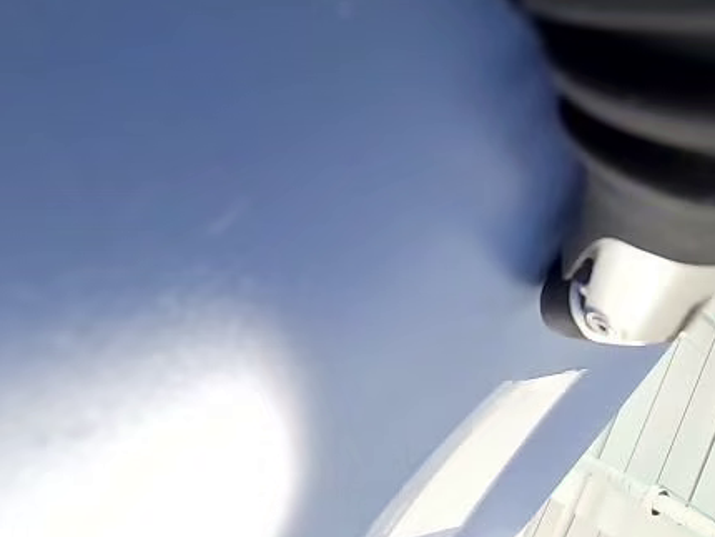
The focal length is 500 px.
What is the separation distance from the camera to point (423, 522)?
0.15 metres

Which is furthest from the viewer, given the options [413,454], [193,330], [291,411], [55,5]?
[413,454]

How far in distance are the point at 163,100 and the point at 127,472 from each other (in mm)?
60

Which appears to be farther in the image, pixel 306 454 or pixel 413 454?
pixel 413 454

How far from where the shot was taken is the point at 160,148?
4.9 centimetres

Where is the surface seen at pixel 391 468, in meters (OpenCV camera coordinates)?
(0.009, 0.050, 0.128)

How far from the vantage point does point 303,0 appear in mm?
44

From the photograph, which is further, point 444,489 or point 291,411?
point 444,489

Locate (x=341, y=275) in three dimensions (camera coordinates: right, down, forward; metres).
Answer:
(-0.002, 0.001, 0.068)

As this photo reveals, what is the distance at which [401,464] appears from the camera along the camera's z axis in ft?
0.42

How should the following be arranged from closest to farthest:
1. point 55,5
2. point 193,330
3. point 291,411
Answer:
point 55,5
point 193,330
point 291,411

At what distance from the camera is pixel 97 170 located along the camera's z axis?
49 millimetres

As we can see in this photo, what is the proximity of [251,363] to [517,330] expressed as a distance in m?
0.07

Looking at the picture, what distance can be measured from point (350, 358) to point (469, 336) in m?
0.03

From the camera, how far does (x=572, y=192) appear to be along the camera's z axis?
0.255 feet

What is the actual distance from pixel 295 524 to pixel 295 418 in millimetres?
48

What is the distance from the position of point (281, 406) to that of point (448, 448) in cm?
7.0

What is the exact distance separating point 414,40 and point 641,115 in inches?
0.91

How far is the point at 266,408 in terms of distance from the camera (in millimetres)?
81

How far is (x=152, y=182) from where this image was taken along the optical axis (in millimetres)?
50

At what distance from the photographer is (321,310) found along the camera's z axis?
0.07 m

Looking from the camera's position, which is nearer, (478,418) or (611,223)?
(611,223)

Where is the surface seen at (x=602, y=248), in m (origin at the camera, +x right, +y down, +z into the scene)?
(0.037, -0.003, 0.074)
